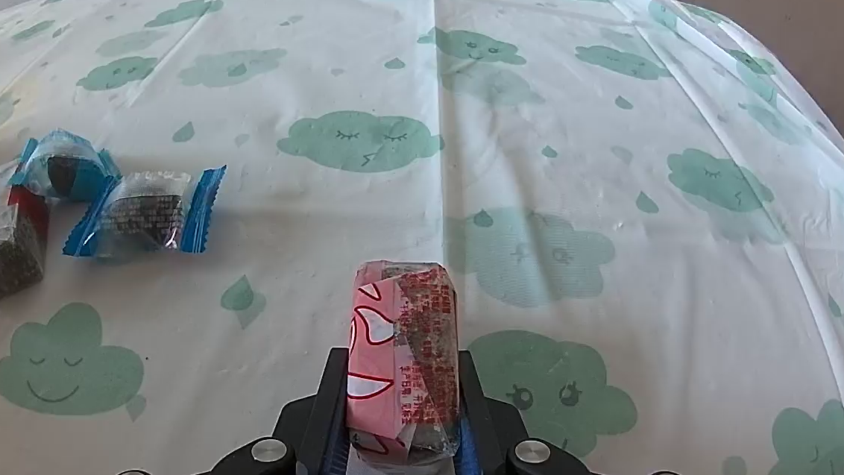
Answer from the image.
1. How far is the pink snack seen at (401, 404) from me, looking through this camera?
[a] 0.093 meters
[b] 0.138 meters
a
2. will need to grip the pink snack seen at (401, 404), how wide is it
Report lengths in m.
0.024 meters
